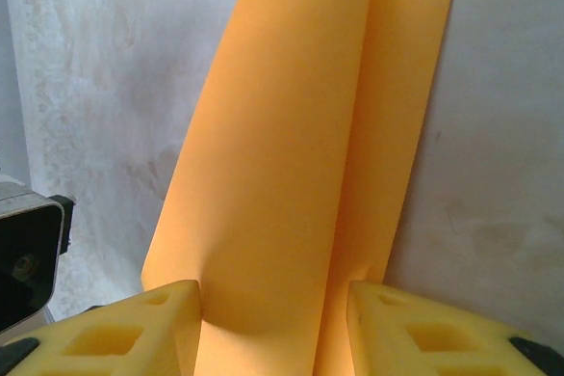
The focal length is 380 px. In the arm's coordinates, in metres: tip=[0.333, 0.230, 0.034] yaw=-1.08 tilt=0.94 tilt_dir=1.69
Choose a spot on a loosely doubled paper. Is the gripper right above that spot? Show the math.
Loosely doubled paper: pixel (292, 134)
Spot straight below the gripper: (275, 299)
Error right in the picture ≈ 0.002 m
Error up in the picture ≈ 0.041 m
Picture right, in the arm's axes = (cos(yaw), sin(yaw)) = (cos(-1.08), sin(-1.08)) = (0.471, -0.882)
Picture up, in the arm's axes = (-sin(yaw), cos(yaw)) = (0.882, 0.471)
Move = error right × picture right + error up × picture up = 0.002 × (0.471, -0.882) + 0.041 × (0.882, 0.471) = (0.037, 0.018) m
Target = tip + move = (0.333, 0.230) + (0.037, 0.018) = (0.370, 0.248) m
Distance to move = √(0.037² + 0.018²) = 0.041 m
Lined up (within 0.02 m)? 0.041 ≥ 0.02, so no
